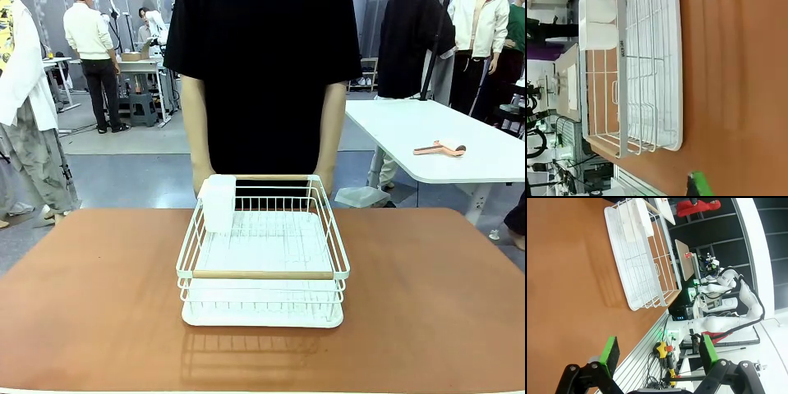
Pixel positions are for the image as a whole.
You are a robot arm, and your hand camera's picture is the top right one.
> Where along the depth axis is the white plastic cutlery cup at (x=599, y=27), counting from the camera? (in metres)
around 0.722 metres
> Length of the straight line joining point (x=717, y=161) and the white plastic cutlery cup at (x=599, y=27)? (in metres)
around 0.453 metres
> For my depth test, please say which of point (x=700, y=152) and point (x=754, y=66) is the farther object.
point (x=700, y=152)
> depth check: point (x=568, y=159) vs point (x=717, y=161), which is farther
point (x=568, y=159)
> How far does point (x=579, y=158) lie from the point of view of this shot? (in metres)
around 2.101 metres
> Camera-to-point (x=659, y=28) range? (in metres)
around 0.693 metres
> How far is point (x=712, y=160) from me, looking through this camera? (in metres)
around 0.522 metres
